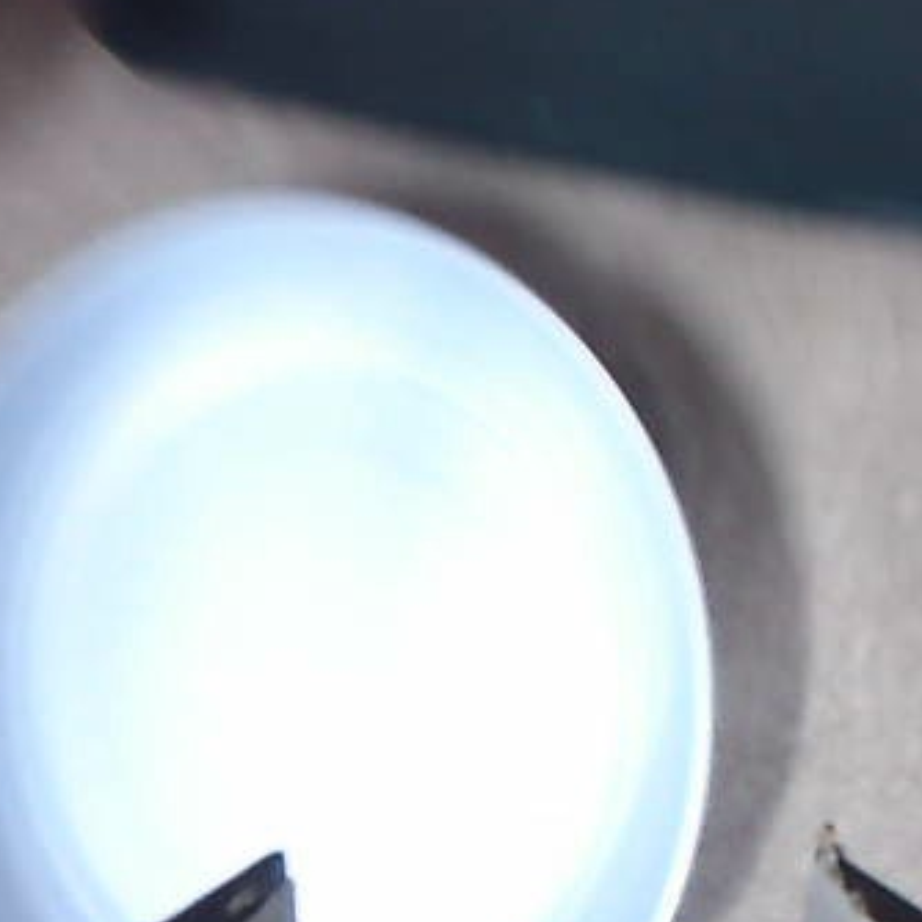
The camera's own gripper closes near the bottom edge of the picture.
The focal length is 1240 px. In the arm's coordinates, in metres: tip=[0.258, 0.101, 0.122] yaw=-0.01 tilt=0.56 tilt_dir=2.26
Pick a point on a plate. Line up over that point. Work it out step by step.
Plate: at (293, 553)
Where the gripper would land: (768, 811)
Error right in the picture ≈ -0.107 m
Error up in the picture ≈ 0.053 m
Picture right, in the arm's axes = (cos(yaw), sin(yaw)) = (cos(-0.01), sin(-0.01)) = (1.000, -0.010)
Picture up, in the arm's axes = (-sin(yaw), cos(yaw)) = (0.010, 1.000)
Move = error right × picture right + error up × picture up = -0.107 × (1.000, -0.010) + 0.053 × (0.010, 1.000) = (-0.106, 0.054) m
Goal = tip + move = (0.258, 0.101) + (-0.106, 0.054) = (0.152, 0.155) m
Length of the move = √((-0.106)² + 0.054²) = 0.119 m
Lined up to begin with (within 0.02 m)? 0.119 ≥ 0.02, so no
